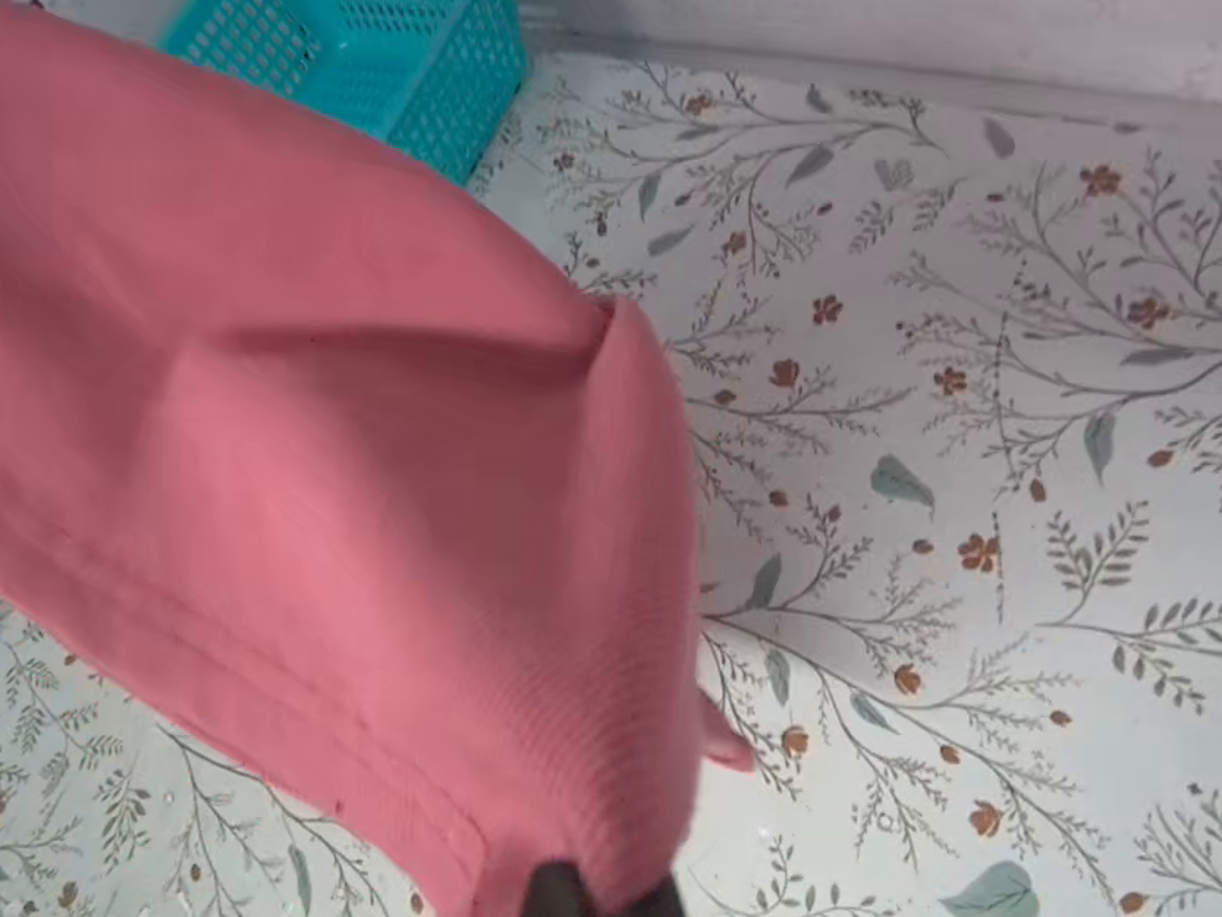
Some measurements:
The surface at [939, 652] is 0.0 cm above the work surface.
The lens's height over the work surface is 43.8 cm.
